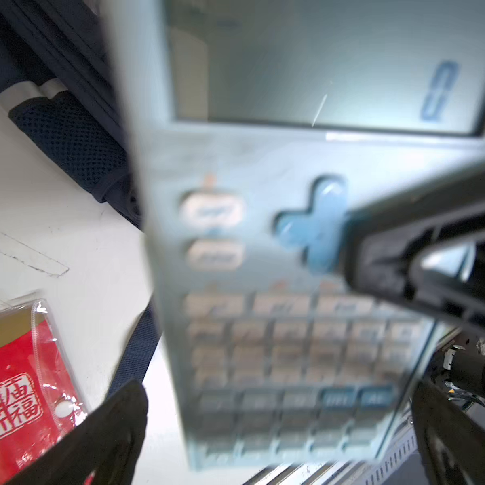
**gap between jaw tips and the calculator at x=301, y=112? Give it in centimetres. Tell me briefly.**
The Euclidean distance from the gripper fingertips to the calculator at x=301, y=112 is 9 centimetres.

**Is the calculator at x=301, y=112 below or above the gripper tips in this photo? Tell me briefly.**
The calculator at x=301, y=112 appears above the gripper tips in the photo.

